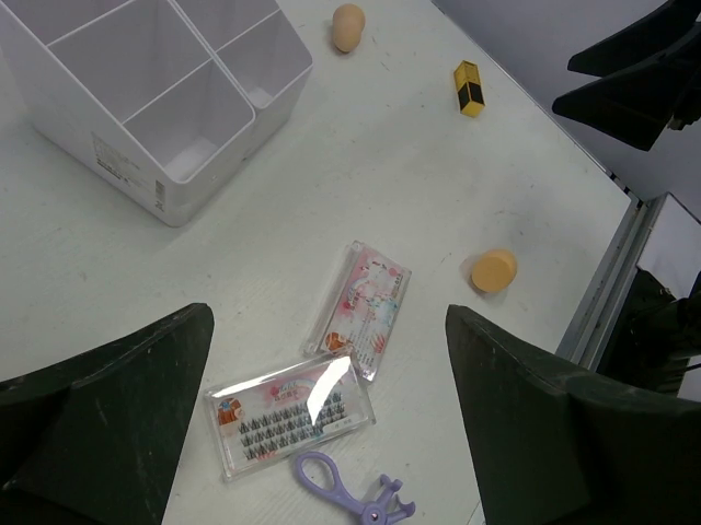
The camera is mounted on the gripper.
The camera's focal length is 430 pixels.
What distance is the packets from the robot's fingertips, in mm? Roughly is fine.
About 200 millimeters
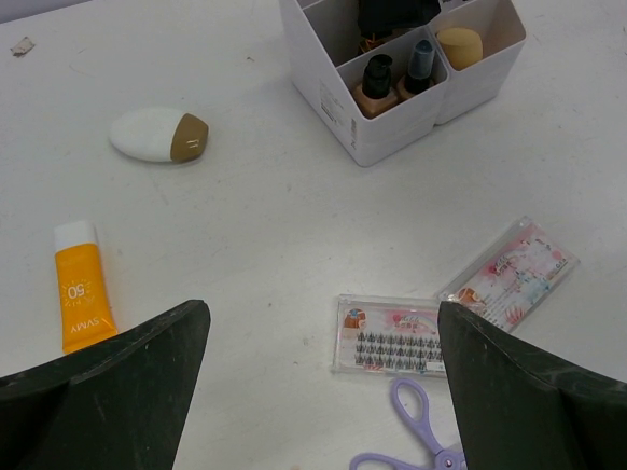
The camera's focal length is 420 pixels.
What distance is the yellow-orange tube from the robot's fingertips, in mm? Roughly is fine.
About 289 millimeters
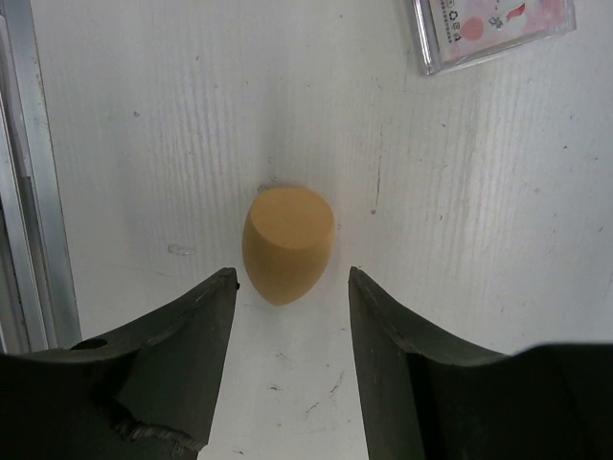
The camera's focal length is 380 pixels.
What distance is the tan-orange egg-shaped sponge from the robot's fingertips, in mm? Roughly is fine.
About 14 millimeters
